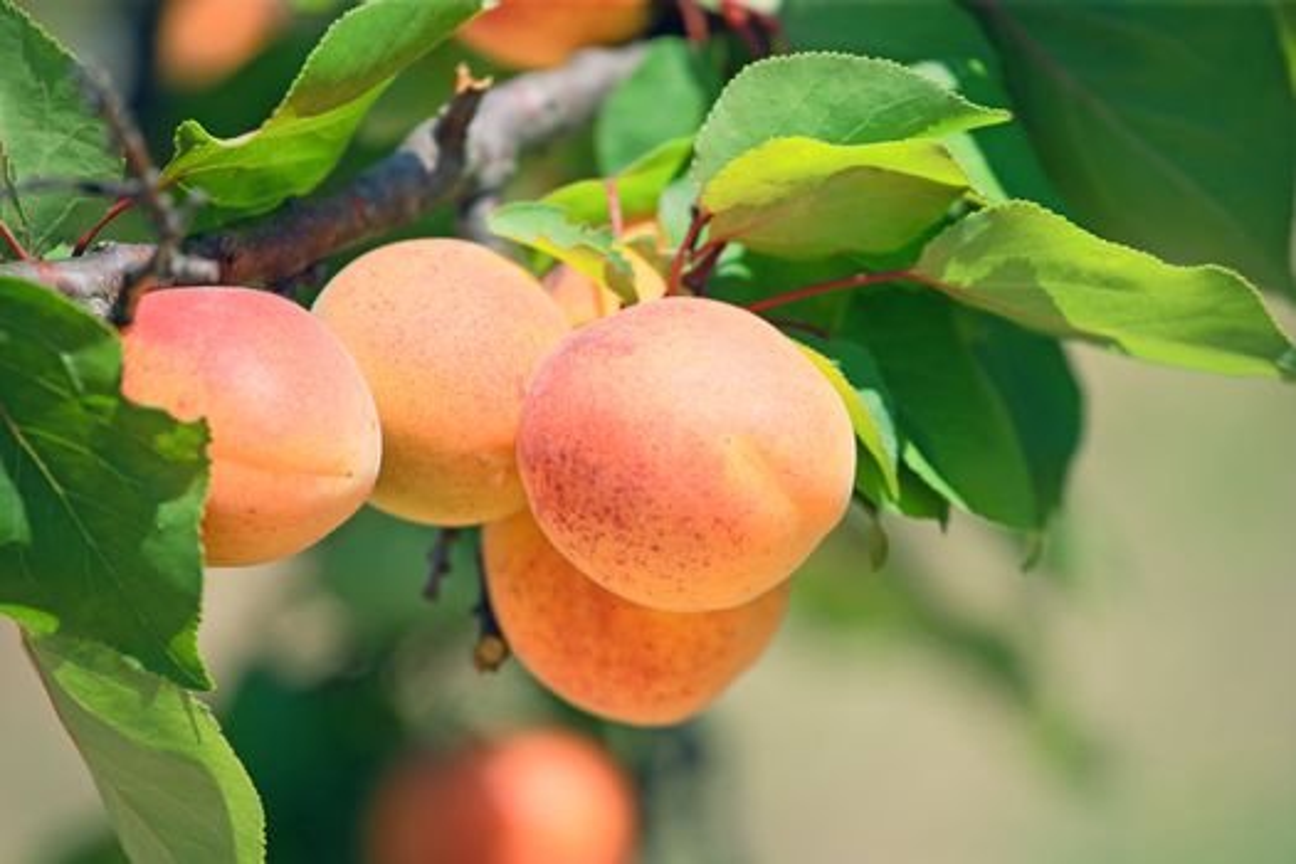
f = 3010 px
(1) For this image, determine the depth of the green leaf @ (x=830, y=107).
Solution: 47.8 centimeters
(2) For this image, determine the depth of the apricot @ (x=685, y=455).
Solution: 44.4 centimeters
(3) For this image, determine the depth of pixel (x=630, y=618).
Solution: 49.1 centimeters
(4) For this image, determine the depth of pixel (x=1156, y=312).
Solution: 47.7 centimeters
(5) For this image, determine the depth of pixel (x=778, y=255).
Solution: 49.7 centimeters
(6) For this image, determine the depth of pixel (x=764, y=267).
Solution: 50.7 centimeters
